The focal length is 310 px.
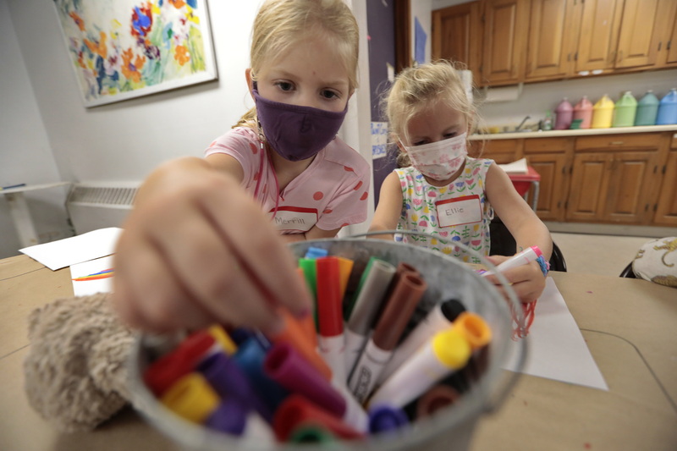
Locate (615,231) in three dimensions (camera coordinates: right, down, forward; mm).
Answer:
(2158, 46, 2410)

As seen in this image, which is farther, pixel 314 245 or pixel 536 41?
pixel 536 41

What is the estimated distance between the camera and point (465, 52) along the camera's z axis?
8.88 feet

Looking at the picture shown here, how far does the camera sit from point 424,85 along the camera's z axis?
67 centimetres

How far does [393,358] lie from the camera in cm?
23

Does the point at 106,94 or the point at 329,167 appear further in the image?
the point at 106,94

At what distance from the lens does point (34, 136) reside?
2.08 meters

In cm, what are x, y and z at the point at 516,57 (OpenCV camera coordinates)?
(147, -139, 255)

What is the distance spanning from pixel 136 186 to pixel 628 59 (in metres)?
3.46

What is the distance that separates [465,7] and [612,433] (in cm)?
319

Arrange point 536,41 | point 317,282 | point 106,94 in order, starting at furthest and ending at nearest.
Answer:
point 536,41, point 106,94, point 317,282

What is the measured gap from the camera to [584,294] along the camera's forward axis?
461 millimetres

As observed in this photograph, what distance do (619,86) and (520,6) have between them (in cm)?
103

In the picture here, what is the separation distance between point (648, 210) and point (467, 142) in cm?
241

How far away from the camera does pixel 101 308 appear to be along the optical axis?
32 centimetres

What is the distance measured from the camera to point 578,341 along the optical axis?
1.19 ft

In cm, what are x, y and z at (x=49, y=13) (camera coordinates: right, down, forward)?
(-162, -119, 174)

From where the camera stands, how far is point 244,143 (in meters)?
0.63

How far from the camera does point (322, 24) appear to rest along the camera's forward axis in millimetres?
558

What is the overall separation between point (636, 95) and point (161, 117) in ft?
11.2

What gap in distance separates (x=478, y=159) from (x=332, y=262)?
2.32ft

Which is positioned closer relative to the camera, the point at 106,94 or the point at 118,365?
the point at 118,365

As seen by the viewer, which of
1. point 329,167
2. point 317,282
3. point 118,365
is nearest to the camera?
point 317,282
